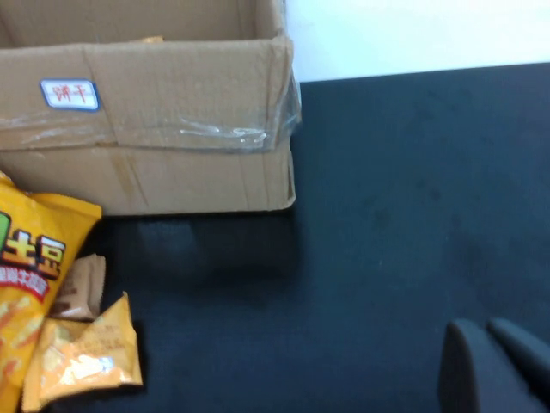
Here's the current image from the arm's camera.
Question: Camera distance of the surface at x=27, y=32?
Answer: 53.0 cm

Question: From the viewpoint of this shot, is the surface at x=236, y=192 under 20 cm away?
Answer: No

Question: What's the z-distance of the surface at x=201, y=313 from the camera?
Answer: 44.3 cm

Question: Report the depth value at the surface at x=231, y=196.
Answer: 48.3 cm

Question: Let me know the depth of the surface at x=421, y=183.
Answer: 52.2 cm

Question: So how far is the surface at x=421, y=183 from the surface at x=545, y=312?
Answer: 16.2 cm

